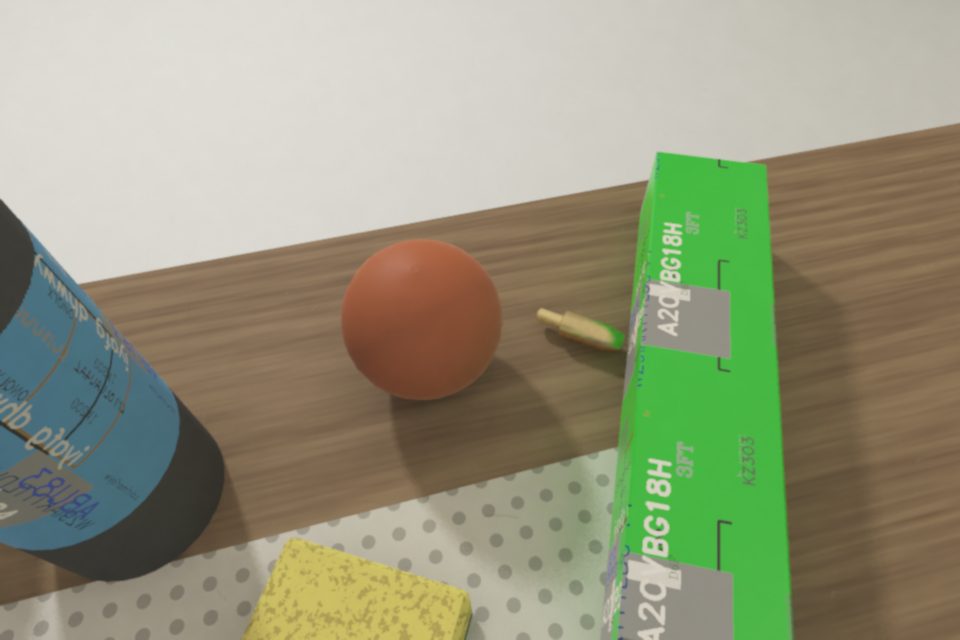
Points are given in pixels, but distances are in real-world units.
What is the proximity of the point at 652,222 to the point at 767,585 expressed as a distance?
13.1 cm

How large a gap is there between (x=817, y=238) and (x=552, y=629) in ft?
0.672

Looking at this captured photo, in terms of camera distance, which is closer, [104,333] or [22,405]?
[22,405]

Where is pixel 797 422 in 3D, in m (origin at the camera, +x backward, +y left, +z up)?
(-0.237, -0.118, -0.038)

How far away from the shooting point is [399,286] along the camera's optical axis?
20.4 cm

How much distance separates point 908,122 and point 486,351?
1.759 metres

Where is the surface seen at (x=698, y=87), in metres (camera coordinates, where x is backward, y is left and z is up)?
(-1.639, -0.561, 0.597)

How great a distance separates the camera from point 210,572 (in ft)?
0.687

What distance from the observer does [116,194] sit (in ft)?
4.782

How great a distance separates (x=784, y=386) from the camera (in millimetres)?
245

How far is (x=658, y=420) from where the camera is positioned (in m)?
0.197

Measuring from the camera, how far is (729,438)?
0.194 m

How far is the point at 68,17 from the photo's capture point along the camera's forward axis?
1870 mm

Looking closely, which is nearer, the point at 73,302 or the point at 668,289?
the point at 73,302

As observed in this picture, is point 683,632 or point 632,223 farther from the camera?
point 632,223

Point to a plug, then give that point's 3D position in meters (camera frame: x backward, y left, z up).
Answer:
[583, 330], at (-0.249, -0.040, -0.004)

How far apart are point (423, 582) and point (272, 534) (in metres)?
0.064

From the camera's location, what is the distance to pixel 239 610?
0.666ft
